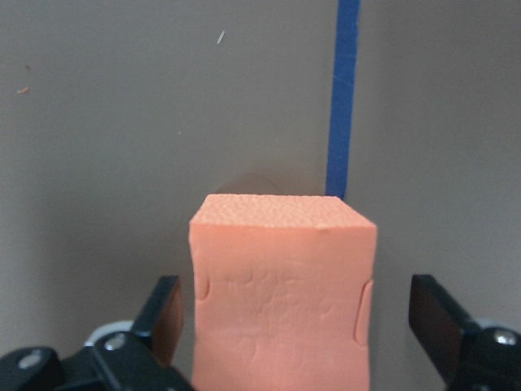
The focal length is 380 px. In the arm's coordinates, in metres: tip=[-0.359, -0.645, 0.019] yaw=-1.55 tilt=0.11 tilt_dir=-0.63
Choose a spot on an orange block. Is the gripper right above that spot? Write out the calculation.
Orange block: at (282, 262)
Spot straight below the gripper: (294, 286)
Error right in the picture ≈ -0.009 m
Error up in the picture ≈ 0.023 m
Picture right, in the arm's axes = (cos(yaw), sin(yaw)) = (cos(-1.55), sin(-1.55)) = (0.021, -1.000)
Picture up, in the arm's axes = (-sin(yaw), cos(yaw)) = (1.000, 0.021)
Move = error right * picture right + error up * picture up = -0.009 * (0.021, -1.000) + 0.023 * (1.000, 0.021) = (0.023, 0.009) m
Goal = tip + move = (-0.359, -0.645) + (0.023, 0.009) = (-0.336, -0.636) m
Distance to move = sqrt(0.023^2 + 0.009^2) = 0.025 m
Lined up (within 0.02 m)? 0.025 >= 0.02, so no
